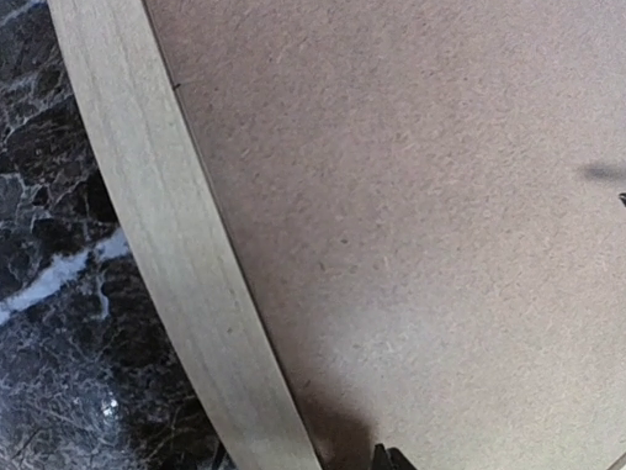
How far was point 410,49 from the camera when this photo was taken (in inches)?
3.52

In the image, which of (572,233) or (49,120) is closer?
(49,120)

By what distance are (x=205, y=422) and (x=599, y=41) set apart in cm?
17.0

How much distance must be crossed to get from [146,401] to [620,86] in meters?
0.178

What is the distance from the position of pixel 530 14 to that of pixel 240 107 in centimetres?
8.7

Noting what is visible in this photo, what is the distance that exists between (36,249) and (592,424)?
19.1 cm

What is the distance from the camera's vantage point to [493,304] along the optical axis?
0.337 feet

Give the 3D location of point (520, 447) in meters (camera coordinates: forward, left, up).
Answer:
(0.114, -0.069, -0.067)

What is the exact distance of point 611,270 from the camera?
0.384ft

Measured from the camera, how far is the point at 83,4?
0.214 ft

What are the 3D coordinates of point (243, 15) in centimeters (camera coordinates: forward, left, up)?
(7.9, 1.4, 4.5)

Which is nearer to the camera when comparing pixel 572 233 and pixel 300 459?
pixel 300 459

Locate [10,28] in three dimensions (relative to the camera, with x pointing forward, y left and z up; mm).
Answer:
(81, 77, 55)

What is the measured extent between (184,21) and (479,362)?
10.8 cm

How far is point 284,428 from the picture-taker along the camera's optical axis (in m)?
0.085

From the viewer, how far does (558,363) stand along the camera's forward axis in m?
0.114

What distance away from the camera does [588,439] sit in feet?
0.412

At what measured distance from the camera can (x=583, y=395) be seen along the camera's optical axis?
4.73 inches

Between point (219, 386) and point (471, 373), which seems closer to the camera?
point (219, 386)

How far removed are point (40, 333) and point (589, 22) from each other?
7.41 inches

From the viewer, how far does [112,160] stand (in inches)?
2.78
